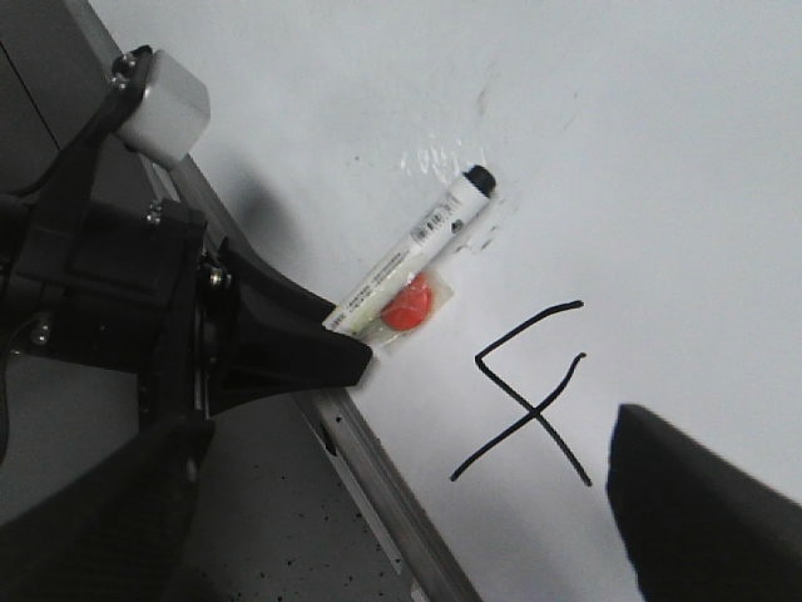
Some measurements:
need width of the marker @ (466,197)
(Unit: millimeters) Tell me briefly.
In reality, the marker @ (466,197) is 16 mm wide.

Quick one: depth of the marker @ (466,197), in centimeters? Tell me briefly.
From where the picture was taken, the marker @ (466,197) is about 26.4 cm away.

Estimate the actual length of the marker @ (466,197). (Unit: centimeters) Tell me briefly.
The true length of the marker @ (466,197), not its pixel size, is 9.7 cm.

